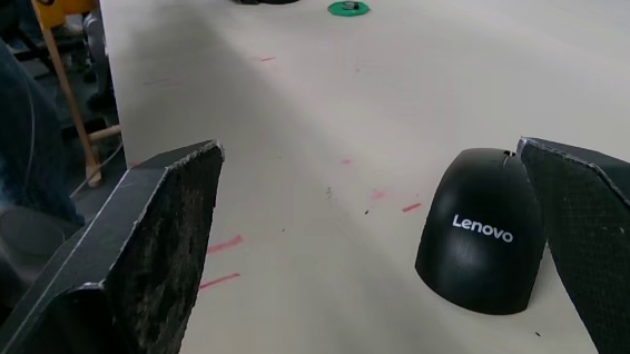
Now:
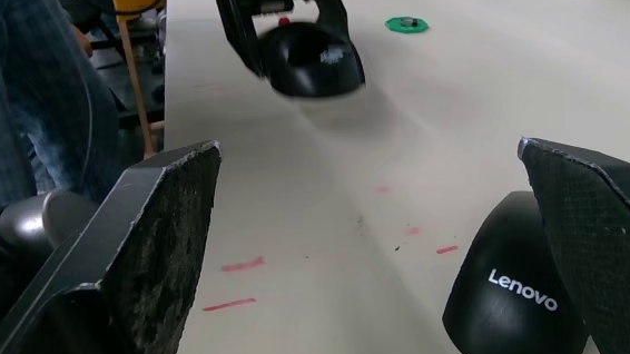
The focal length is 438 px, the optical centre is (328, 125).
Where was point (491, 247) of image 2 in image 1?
[451, 197]
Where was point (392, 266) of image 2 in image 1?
[363, 228]
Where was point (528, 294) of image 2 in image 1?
[487, 231]
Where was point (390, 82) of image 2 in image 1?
[339, 63]
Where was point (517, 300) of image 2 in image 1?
[478, 238]
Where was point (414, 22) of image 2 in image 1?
[355, 5]
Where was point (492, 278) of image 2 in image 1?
[456, 223]
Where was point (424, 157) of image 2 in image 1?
[381, 128]
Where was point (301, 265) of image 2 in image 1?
[278, 238]
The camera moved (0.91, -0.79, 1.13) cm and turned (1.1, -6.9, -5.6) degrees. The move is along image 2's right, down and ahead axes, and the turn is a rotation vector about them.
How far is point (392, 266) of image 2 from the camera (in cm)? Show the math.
Same point in image 1: (363, 228)
Lens distortion: small
Corrected for the turn = (363, 228) rotated by (-1.1, 6.9, 5.6) degrees = (406, 244)
Shift in y = 244 − 266 = -22 px
Pixels from centre = 244 − 125 = 119 px
Depth = (focal length × move down − pixels from centre × move ahead) ÷ shift = (438 × (-0.79) − 119 × 1.13) ÷ (-22) = (-346.02 − 134.47) ÷ (-22) = -480.49 ÷ (-22) = 21.8 cm
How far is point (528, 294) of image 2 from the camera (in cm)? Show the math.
Same point in image 1: (487, 231)
Lens distortion: small
Corrected for the turn = (487, 231) rotated by (-1.1, 6.9, 5.6) degrees = (538, 264)
Shift in y = 264 − 294 = -30 px
Pixels from centre = 264 − 125 = 139 px
Depth = (focal length × move down − pixels from centre × move ahead) ÷ shift = (438 × (-0.79) − 139 × 1.13) ÷ (-30) = (-346.02 − 157.07) ÷ (-30) = -503.09 ÷ (-30) = 16.8 cm
